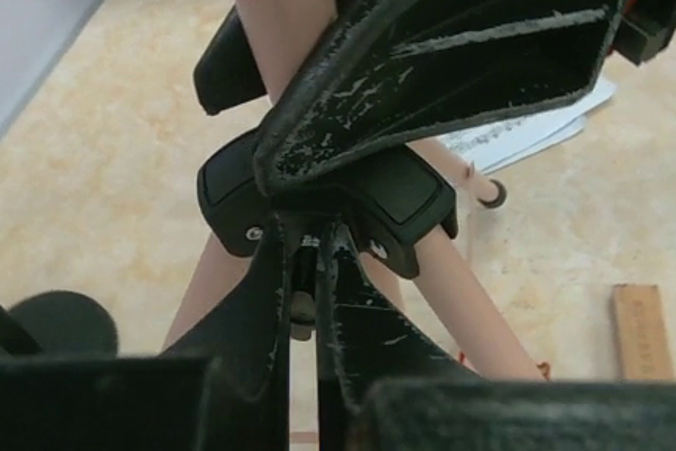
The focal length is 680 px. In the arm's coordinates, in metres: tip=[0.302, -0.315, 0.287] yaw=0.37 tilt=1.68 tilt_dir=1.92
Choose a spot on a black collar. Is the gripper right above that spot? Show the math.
Black collar: at (395, 194)
Spot straight below the gripper: (309, 241)
Gap right in the image ≈ 0.020 m
Gap up in the image ≈ 0.007 m
Image right, in the arm's axes = (cos(yaw), sin(yaw)) = (cos(0.37), sin(0.37)) = (0.932, 0.362)
Image up, in the arm's axes = (-sin(yaw), cos(yaw)) = (-0.362, 0.932)
Move = gap right × image right + gap up × image up = 0.020 × (0.932, 0.362) + 0.007 × (-0.362, 0.932) = (0.016, 0.014) m
New position = tip + move = (0.302, -0.315) + (0.016, 0.014) = (0.318, -0.301) m
Distance to move = √(0.016² + 0.014²) = 0.021 m
Lined up (within 0.02 m)? 0.021 ≥ 0.02, so no
